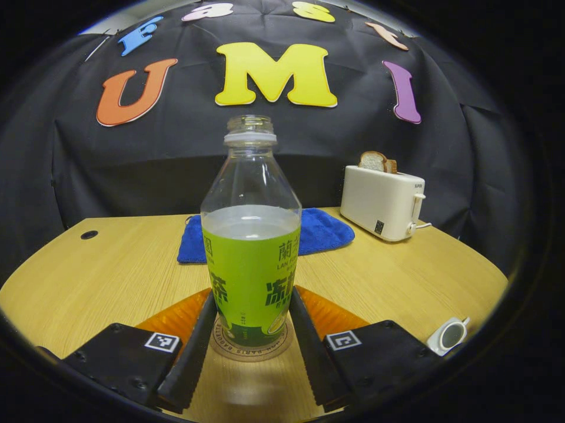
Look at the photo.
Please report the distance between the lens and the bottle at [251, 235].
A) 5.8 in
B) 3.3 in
B)

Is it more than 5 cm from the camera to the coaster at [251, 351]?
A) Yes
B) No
A)

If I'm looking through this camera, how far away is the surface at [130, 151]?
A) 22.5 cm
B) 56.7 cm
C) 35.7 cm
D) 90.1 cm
C)

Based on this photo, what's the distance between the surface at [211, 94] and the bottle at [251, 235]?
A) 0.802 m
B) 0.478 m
B)

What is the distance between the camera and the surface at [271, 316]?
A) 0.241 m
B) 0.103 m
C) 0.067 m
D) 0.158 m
B)

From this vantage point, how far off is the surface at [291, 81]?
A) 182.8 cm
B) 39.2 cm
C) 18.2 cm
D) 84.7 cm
B)

